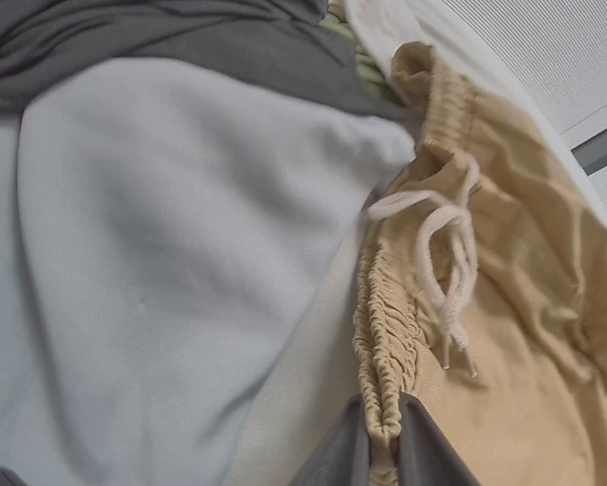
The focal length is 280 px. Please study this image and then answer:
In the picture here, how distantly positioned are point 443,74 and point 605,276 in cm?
21.5

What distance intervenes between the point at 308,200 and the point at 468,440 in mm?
147

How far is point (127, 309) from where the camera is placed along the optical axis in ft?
0.25

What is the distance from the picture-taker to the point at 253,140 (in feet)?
0.33

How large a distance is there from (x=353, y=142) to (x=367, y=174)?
0.02 metres

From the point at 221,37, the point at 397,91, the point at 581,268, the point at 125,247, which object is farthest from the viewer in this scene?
the point at 397,91

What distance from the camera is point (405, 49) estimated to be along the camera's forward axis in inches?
7.66

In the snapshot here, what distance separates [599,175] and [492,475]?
5.086 feet

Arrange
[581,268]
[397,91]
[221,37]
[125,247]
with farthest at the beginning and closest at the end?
[397,91] → [581,268] → [221,37] → [125,247]

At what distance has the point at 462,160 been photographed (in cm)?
12.7

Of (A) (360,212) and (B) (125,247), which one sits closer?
(B) (125,247)

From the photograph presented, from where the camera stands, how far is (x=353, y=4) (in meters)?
0.20

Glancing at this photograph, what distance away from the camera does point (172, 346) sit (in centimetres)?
8.2

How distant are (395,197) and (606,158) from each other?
1451mm

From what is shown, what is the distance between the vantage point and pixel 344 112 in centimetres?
13.4

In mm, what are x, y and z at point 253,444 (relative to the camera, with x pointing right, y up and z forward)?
(-22, -71, 87)

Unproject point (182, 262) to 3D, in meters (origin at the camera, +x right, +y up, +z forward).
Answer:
(-0.039, -0.006, 0.089)

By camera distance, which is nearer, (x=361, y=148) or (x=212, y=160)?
(x=212, y=160)

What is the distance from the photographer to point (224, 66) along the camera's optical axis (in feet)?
0.34

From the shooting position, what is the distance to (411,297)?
114mm

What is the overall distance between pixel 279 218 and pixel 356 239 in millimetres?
49

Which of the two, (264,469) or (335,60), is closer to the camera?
(264,469)

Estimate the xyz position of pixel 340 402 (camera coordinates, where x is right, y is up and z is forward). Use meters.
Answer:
(0.013, -0.067, 0.106)
